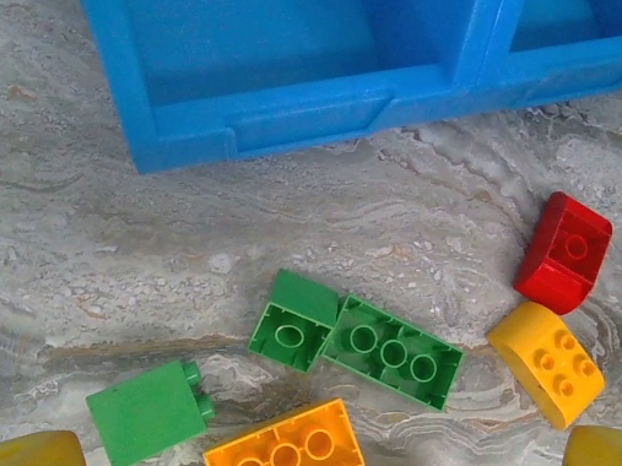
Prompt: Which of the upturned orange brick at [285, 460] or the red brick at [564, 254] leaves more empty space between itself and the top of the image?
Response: the upturned orange brick

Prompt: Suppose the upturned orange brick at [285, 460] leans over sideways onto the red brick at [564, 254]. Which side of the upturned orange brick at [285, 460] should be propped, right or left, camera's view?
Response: right

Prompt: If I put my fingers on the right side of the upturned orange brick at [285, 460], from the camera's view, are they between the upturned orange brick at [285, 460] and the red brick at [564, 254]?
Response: yes

